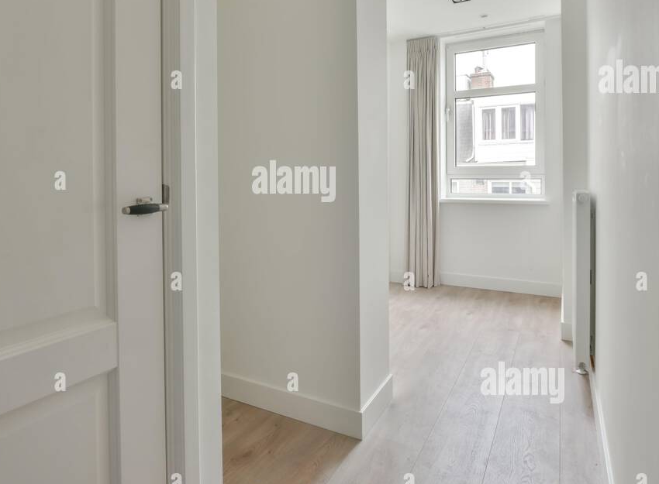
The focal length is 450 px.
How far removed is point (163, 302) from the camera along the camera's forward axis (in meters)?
1.06

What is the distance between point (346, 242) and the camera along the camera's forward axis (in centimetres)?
212

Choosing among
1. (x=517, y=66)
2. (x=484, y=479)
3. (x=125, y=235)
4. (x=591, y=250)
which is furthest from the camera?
(x=517, y=66)

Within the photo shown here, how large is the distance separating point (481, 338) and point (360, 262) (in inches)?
70.7

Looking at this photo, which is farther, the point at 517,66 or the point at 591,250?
the point at 517,66

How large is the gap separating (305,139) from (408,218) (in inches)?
129

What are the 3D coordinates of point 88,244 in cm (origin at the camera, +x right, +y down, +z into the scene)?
(-49, 0, 88)

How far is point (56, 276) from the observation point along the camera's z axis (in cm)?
82

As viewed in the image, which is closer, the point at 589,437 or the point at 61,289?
the point at 61,289

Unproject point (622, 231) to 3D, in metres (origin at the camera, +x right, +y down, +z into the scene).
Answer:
(0.88, -0.04, 1.45)

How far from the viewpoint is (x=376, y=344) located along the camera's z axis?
2.32 m

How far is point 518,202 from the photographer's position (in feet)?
16.0

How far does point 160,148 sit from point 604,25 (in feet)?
5.97

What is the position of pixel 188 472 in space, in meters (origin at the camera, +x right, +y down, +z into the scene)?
(-0.34, 0.55, 1.10)

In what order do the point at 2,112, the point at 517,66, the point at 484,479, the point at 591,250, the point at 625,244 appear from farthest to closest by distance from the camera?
the point at 517,66, the point at 591,250, the point at 484,479, the point at 625,244, the point at 2,112

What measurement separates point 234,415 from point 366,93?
67.9 inches

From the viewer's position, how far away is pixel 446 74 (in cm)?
523

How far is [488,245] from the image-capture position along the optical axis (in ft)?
16.6

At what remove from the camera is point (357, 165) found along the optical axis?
2.06 meters

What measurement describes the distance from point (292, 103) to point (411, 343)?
6.49ft

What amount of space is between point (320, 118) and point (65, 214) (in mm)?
1490

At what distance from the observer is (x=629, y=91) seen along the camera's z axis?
49.8 inches

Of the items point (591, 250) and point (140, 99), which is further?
point (591, 250)
